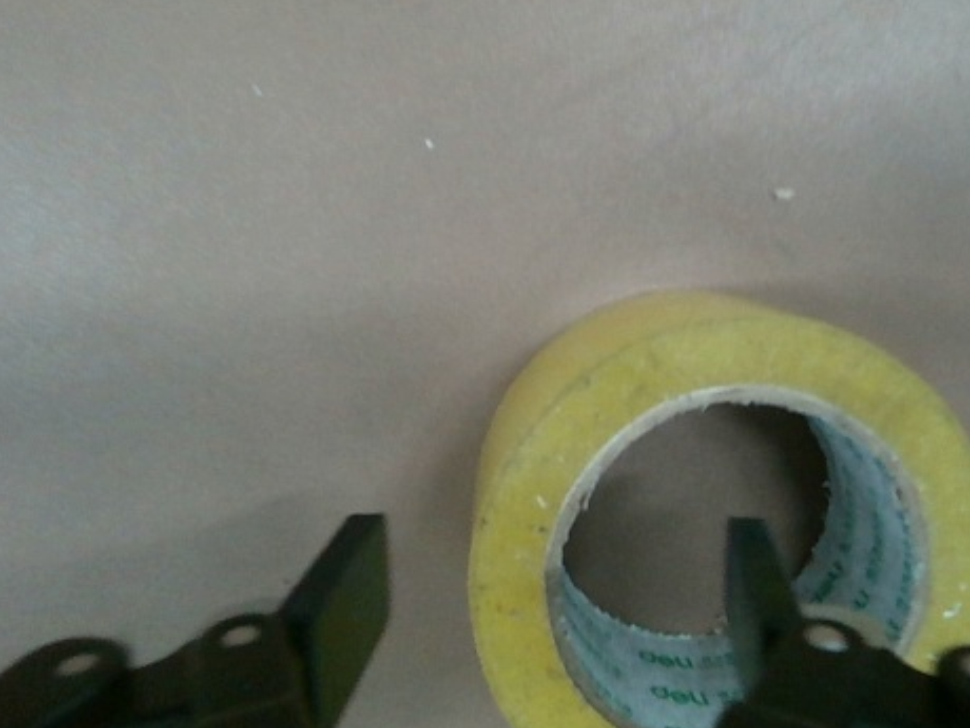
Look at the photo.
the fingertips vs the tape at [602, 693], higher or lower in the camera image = higher
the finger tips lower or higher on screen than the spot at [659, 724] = higher
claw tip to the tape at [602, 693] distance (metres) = 0.025
